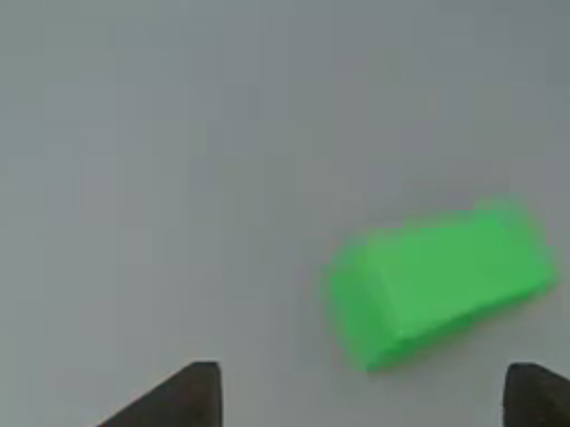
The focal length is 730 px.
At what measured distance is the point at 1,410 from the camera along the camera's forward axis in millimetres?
204

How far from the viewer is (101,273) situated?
0.219m

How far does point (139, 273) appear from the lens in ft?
0.719

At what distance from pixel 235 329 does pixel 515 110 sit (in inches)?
4.56

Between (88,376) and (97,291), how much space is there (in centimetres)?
2.6

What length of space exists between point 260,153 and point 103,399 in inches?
3.53

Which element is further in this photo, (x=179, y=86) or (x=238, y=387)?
(x=179, y=86)

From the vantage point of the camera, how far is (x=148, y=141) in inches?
9.30

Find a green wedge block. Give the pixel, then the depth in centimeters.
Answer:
(441, 287), 19.9 centimeters

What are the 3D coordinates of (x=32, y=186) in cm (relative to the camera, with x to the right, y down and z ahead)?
(-7.9, -0.8, 23.1)

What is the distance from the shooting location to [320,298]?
0.707ft

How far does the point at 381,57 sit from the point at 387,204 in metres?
0.054

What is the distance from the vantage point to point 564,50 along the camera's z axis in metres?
0.248

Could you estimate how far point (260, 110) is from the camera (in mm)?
240

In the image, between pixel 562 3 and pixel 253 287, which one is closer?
pixel 253 287

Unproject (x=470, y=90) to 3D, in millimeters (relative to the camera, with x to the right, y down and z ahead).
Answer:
(61, -40, 242)

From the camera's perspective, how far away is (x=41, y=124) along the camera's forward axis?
0.785 feet
